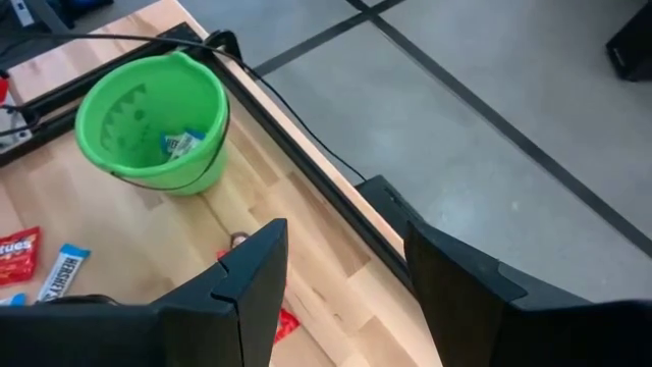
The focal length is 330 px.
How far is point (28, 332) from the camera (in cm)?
3.5
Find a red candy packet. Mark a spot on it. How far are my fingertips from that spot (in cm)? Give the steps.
Where the fingertips would meet: at (356, 237), depth ≈ 10.9 cm
Red candy packet: at (18, 245), depth ≈ 43.4 cm
Ahead = object depth - fingertip depth = 43.4 - 10.9 = 32.5 cm
Right of the fingertips ≈ -41.5 cm
Down from the fingertips ≈ 6.6 cm
Straight-line distance = √(ahead² + right² + down²) = √(32.5² + (-41.5)² + 6.6²) = 53.1 cm
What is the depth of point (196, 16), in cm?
187.0
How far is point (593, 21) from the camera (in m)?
1.89
